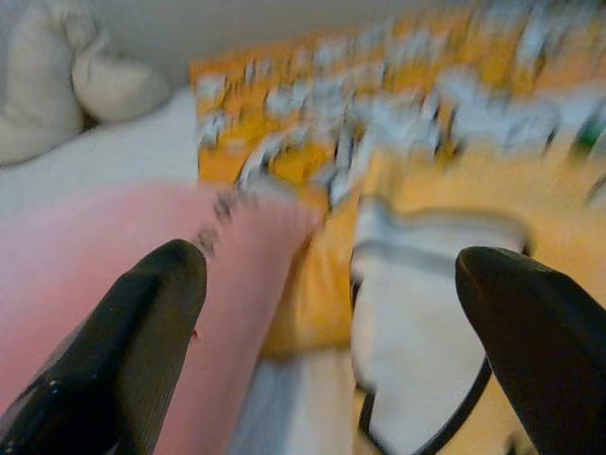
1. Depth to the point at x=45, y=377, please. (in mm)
57 millimetres
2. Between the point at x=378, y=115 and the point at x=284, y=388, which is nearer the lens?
the point at x=284, y=388
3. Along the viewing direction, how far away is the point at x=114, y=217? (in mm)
235 millimetres
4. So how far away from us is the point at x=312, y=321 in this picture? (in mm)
271 millimetres
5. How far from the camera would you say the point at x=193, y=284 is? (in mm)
95 millimetres
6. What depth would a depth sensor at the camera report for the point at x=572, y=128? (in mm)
417 millimetres
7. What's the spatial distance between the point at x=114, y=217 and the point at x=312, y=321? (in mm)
148 millimetres
